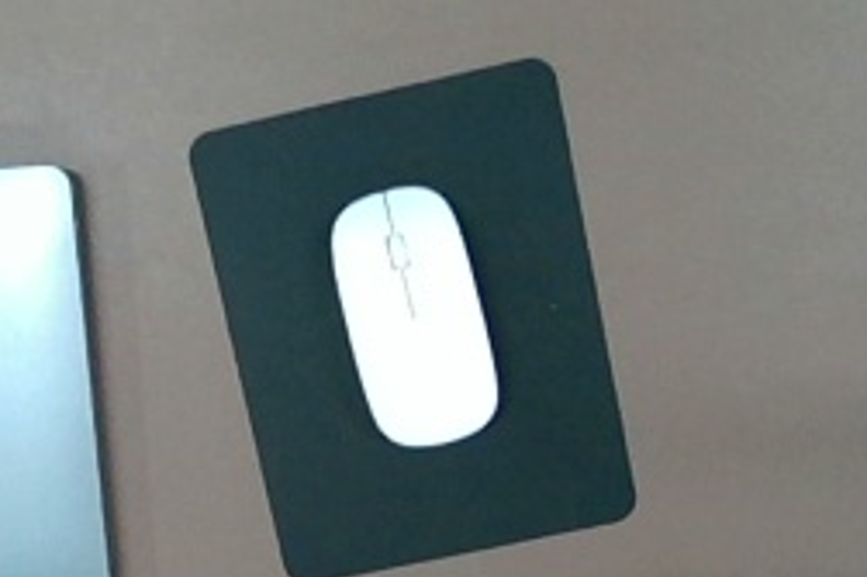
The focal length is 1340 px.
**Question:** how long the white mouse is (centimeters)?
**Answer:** Approximately 11.3 centimetres

